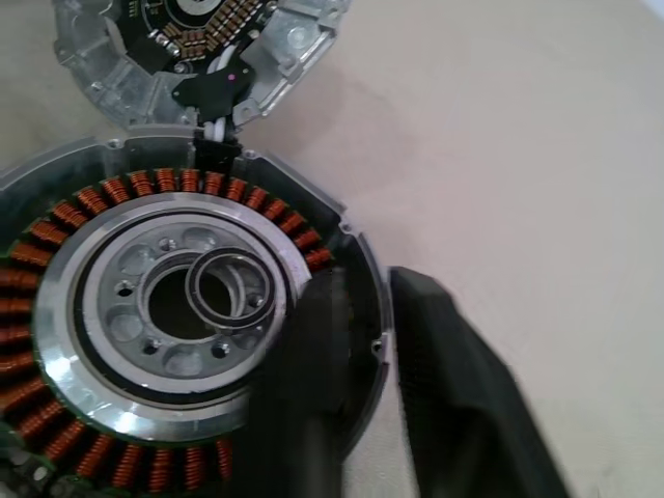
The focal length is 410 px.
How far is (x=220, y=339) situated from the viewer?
0.301 ft

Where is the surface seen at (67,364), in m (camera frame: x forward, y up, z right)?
(0.081, -0.023, -0.052)

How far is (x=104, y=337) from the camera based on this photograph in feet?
0.278

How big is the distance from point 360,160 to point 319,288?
75 millimetres

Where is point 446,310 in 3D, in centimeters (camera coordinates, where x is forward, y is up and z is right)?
(7.5, -1.1, 2.2)

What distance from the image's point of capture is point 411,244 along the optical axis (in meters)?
0.137

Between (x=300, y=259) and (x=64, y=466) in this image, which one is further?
(x=300, y=259)

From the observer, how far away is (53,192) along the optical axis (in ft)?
0.306

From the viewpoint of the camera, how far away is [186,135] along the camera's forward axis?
0.102 meters

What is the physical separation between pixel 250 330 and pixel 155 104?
0.065m

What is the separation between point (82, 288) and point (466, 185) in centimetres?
13.2

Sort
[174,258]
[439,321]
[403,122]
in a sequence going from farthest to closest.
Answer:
[403,122] > [174,258] > [439,321]

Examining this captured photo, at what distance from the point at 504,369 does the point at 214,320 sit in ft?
0.195

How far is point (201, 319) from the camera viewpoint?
0.305 ft

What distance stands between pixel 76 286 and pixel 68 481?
1.47 inches

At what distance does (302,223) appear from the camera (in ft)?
0.357

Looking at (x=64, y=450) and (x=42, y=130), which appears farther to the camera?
(x=42, y=130)

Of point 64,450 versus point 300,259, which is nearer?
point 64,450

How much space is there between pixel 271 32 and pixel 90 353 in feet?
0.283

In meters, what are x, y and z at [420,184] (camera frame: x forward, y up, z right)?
(0.151, 0.023, 0.035)

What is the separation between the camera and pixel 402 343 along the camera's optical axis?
84mm

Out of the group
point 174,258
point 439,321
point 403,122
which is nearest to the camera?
point 439,321

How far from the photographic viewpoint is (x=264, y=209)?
0.110 m
